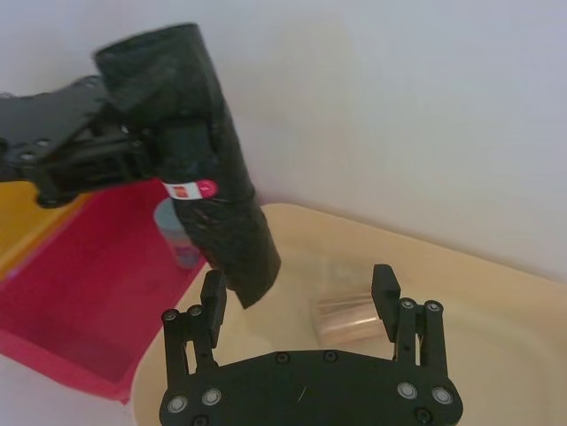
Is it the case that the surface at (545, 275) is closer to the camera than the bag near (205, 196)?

nope

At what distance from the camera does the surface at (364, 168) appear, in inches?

about 13.0 in

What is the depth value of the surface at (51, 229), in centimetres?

about 37.6 cm

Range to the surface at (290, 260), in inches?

about 16.4 in

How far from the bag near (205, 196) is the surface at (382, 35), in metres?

about 0.169 m

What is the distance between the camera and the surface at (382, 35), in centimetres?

about 23.8 cm

